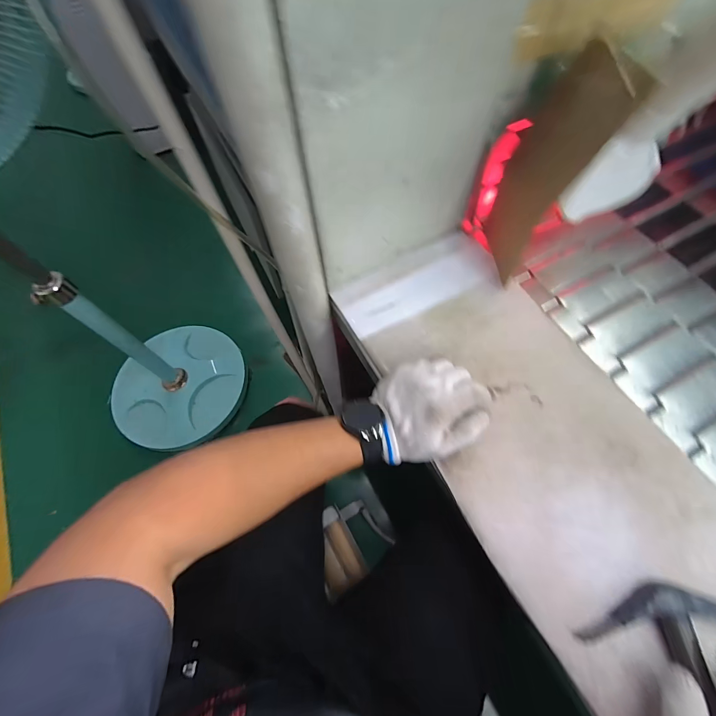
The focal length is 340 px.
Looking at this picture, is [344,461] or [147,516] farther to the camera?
[344,461]

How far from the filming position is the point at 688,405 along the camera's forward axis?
1.513ft

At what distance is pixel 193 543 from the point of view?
0.827 feet

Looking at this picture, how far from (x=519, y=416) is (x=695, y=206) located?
0.790m

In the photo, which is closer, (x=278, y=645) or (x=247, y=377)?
(x=278, y=645)

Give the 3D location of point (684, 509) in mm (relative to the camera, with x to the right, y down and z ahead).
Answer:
(350, 163, 359)

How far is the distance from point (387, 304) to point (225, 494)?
1.038ft

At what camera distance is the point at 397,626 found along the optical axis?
1.487ft

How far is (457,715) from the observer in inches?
16.03

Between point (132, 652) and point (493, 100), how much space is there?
544 mm

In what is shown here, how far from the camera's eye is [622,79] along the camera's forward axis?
304 mm

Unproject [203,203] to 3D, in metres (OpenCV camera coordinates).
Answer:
(-0.177, -0.178, 0.384)

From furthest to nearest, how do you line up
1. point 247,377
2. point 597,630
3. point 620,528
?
point 247,377 → point 620,528 → point 597,630

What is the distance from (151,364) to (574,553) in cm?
111.7

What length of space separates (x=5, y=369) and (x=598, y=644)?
1.823 metres

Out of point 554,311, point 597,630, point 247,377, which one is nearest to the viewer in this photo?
point 597,630

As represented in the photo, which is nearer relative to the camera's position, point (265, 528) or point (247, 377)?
point (265, 528)

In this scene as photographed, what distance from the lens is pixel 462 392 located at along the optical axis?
1.147ft

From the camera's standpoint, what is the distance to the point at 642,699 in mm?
289

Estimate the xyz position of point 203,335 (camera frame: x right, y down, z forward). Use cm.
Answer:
(-58.7, -8.7, 127.2)

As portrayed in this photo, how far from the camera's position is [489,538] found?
0.356m

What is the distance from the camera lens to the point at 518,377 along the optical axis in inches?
16.64

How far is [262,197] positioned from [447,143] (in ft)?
0.742
